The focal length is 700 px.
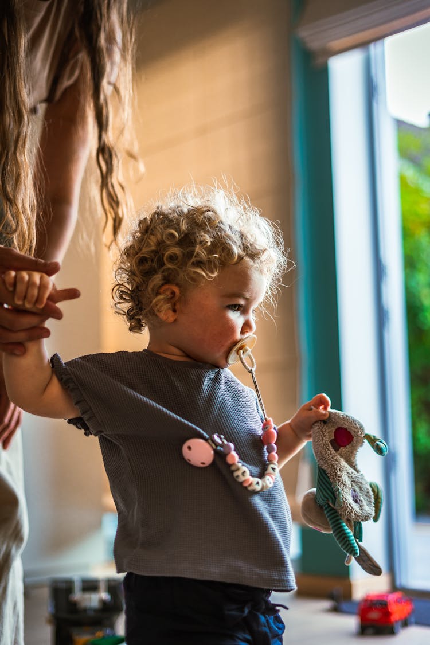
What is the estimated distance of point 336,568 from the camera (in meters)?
2.57

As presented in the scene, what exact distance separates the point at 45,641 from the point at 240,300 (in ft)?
4.43

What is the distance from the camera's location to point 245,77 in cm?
267

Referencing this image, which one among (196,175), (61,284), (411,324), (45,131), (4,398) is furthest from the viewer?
(411,324)

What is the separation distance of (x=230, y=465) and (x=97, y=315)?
160cm

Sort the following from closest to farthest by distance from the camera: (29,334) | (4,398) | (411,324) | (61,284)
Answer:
1. (29,334)
2. (4,398)
3. (61,284)
4. (411,324)

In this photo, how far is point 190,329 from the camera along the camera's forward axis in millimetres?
986

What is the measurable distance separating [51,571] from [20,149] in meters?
1.62

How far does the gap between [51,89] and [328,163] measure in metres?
1.43

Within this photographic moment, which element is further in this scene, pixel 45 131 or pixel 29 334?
pixel 45 131

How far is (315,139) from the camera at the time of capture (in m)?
2.75

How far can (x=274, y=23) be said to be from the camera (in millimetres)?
2664

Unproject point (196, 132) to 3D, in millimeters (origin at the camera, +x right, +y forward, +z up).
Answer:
(-75, 2836, 770)

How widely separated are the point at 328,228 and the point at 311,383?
0.60 metres

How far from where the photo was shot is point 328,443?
3.30 ft

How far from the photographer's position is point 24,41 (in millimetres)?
1393

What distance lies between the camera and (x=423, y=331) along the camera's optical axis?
682 centimetres

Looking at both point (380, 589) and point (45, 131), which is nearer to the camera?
point (45, 131)

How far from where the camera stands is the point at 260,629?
929 millimetres

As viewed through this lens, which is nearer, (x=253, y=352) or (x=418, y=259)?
(x=253, y=352)

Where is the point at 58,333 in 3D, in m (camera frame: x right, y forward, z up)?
(-0.51, 2.30, -0.04)

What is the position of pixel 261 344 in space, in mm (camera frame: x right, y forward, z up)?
(171, 2590, -81)

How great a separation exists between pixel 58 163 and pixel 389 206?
1740 mm
